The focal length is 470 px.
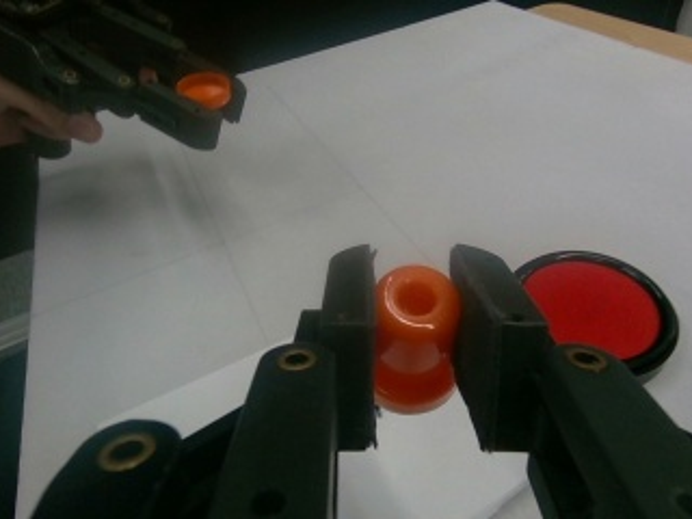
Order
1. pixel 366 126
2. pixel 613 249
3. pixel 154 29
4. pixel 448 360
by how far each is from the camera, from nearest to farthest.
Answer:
pixel 448 360
pixel 613 249
pixel 154 29
pixel 366 126

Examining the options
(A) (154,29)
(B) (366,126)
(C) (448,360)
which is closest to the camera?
(C) (448,360)

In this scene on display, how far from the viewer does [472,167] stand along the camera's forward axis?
30.1cm

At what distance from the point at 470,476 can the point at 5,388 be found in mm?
314

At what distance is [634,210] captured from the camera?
25.0cm

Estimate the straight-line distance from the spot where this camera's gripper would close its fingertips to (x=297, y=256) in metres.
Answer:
0.158

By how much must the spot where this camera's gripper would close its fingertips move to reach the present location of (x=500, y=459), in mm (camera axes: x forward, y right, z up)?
(55, 41, -66)

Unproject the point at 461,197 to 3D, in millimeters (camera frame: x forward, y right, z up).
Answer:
(281, 70, 37)

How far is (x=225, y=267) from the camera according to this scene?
10.46 inches

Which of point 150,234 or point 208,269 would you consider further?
point 150,234

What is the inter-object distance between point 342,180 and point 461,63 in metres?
0.194

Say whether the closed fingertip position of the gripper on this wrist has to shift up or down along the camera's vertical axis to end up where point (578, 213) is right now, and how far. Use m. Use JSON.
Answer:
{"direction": "up", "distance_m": 0.032}

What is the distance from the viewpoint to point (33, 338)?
24.7cm

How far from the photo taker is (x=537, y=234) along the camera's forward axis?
24.8 centimetres

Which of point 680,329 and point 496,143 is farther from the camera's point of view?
point 496,143

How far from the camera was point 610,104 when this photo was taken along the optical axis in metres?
0.335

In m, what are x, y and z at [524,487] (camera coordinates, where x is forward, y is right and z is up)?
(0.158, 0.061, -0.079)

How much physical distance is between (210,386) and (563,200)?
21.3 centimetres

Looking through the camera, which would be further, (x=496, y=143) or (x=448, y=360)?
(x=496, y=143)

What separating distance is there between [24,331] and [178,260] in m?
1.139

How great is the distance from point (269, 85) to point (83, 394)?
1.044 ft

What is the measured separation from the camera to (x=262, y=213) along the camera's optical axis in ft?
0.977

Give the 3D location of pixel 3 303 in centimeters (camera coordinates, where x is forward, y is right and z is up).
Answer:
(126.4, -89.0, -11.5)

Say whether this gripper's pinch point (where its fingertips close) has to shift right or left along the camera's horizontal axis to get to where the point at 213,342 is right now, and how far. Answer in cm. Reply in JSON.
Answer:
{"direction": "left", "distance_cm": 7.8}

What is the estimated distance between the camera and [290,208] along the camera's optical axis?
297 millimetres

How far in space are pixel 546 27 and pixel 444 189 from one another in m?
0.284

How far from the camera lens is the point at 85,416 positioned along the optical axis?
208 millimetres
